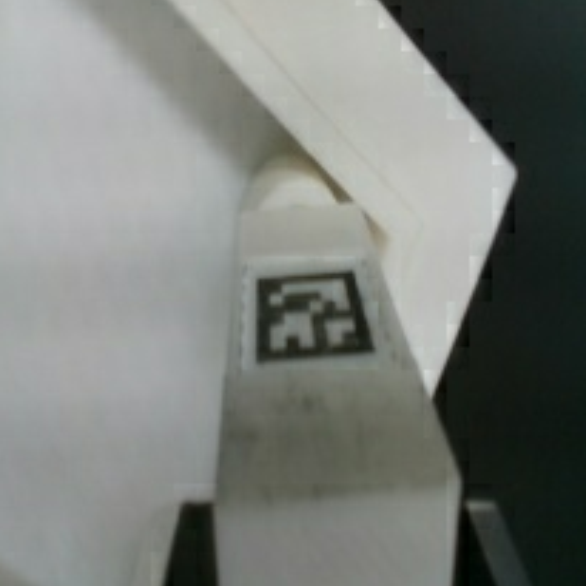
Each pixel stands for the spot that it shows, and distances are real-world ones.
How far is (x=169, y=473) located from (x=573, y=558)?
0.164 metres

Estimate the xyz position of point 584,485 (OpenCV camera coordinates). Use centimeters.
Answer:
(11.7, 4.3, 18.0)

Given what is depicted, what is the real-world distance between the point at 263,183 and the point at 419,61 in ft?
0.154

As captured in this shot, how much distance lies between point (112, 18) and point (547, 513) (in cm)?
18.7

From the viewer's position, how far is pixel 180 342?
0.148 meters

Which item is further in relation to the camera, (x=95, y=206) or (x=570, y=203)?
(x=570, y=203)

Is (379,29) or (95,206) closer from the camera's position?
(379,29)

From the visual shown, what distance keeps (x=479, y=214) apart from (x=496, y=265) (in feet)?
0.125

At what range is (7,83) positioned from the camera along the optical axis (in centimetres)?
12.9

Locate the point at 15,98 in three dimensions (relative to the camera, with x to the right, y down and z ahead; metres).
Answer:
(-0.080, -0.032, 0.130)

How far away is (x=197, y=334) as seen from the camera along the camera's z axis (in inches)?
5.85

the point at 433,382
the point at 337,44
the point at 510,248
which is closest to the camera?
the point at 337,44

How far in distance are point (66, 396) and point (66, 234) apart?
3.1 centimetres

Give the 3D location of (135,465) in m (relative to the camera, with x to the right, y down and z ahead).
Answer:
(-0.054, 0.033, 0.154)

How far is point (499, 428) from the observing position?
0.560ft

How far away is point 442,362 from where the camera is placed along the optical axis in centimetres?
13.3

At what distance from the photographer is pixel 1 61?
0.418 ft

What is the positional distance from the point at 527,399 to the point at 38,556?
17.9 cm

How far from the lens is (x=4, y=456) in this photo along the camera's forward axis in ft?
0.486

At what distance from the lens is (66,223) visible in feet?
0.452

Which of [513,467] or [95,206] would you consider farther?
[513,467]

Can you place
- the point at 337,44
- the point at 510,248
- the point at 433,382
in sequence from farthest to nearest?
1. the point at 510,248
2. the point at 433,382
3. the point at 337,44

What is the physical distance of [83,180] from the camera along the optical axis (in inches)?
5.36
